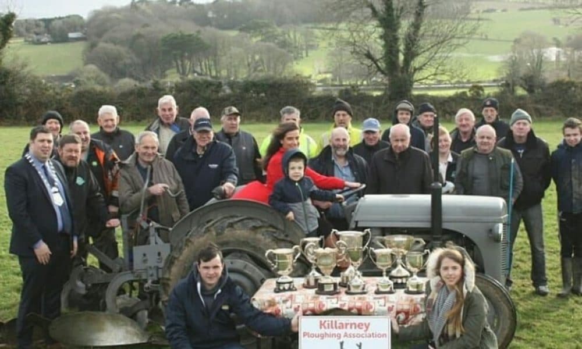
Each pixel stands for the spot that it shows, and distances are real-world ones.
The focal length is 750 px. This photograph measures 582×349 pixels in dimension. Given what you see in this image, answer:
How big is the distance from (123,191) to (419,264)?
239 cm

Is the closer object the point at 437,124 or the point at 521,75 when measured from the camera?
the point at 437,124

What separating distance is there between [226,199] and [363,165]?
1.33m

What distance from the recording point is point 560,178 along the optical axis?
6562 millimetres

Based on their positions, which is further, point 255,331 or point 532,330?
point 532,330

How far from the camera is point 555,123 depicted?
957 inches

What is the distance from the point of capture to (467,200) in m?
5.28

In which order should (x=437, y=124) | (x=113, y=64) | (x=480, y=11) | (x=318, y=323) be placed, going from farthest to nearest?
(x=480, y=11) → (x=113, y=64) → (x=437, y=124) → (x=318, y=323)

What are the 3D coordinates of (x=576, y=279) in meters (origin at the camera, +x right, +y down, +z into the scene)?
(2.53, 0.93, 6.65)

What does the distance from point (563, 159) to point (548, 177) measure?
22 cm

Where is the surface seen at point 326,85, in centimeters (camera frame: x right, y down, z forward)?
(141, -349, 2950)

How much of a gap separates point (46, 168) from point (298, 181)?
179 centimetres

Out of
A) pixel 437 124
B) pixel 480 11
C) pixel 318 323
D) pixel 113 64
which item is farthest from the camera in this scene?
pixel 480 11

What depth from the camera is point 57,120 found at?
6934mm

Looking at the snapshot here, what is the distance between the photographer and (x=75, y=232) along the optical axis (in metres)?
5.57

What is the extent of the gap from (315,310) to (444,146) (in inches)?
110

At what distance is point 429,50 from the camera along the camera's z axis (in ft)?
97.8

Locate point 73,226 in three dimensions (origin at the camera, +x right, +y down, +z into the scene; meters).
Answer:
(-1.60, 0.38, 5.51)

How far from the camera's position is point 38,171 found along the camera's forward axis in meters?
5.25

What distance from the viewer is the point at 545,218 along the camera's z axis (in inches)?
404

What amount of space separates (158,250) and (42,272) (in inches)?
33.5

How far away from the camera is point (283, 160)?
510 centimetres
